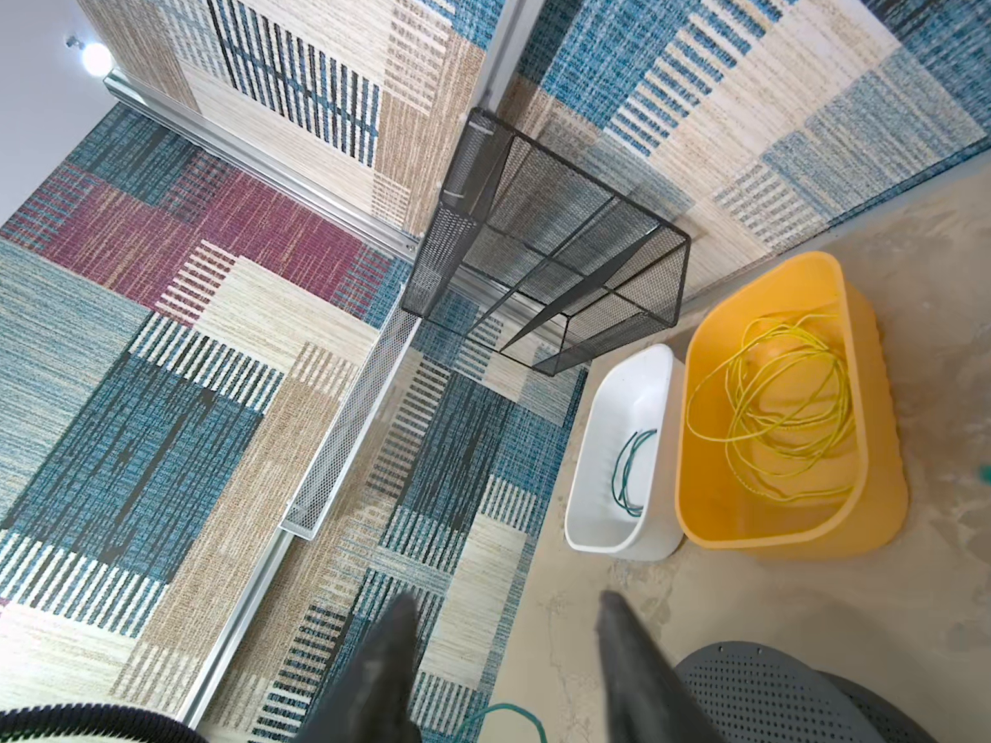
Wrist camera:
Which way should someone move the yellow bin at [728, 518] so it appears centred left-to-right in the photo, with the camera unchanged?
left
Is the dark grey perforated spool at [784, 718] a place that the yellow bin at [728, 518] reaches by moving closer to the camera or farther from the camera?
closer
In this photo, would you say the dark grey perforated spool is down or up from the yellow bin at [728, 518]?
down
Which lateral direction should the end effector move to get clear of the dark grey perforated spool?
left
